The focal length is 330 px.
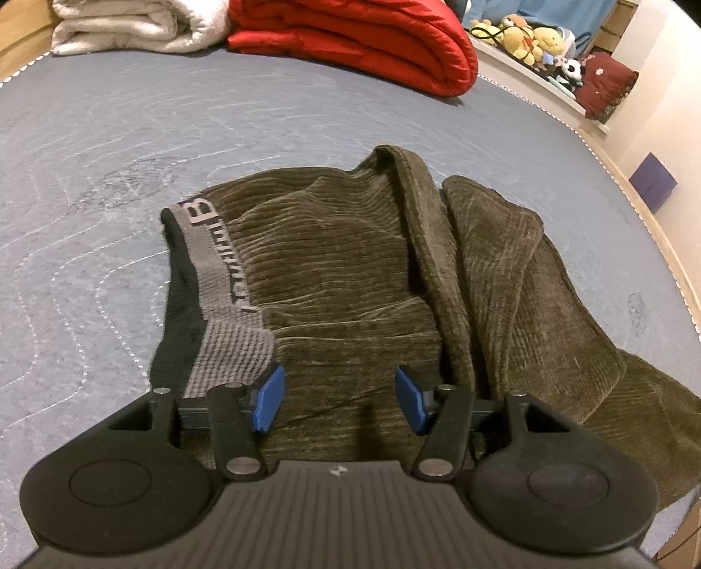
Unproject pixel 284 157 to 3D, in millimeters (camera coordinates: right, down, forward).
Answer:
(-67, -160, 359)

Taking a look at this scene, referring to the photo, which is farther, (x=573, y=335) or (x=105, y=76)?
(x=105, y=76)

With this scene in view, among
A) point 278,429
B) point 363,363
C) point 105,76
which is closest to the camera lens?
point 278,429

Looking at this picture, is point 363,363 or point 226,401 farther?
point 363,363

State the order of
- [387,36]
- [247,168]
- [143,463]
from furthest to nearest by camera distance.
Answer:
[387,36], [247,168], [143,463]

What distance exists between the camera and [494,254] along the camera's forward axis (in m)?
0.27

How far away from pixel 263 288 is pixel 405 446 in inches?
5.45

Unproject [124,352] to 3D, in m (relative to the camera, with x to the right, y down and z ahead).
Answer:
(-0.154, 0.042, 0.194)

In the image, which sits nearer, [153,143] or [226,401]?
[226,401]

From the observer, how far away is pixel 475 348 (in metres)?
0.23

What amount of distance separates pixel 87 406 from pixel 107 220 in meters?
0.17

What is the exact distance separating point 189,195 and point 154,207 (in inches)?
1.46

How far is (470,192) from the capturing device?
0.34m

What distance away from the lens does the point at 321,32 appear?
0.54 metres

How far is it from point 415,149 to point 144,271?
412 mm

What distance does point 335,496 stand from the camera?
53 mm

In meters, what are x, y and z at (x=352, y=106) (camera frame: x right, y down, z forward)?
(0.020, -0.322, 0.498)

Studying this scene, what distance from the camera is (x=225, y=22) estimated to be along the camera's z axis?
49.2cm

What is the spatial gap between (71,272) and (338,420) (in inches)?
9.75

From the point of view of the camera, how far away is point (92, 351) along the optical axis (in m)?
0.18

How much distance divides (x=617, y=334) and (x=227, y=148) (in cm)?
61.0

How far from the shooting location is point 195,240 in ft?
0.73

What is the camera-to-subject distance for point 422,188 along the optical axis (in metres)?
0.31
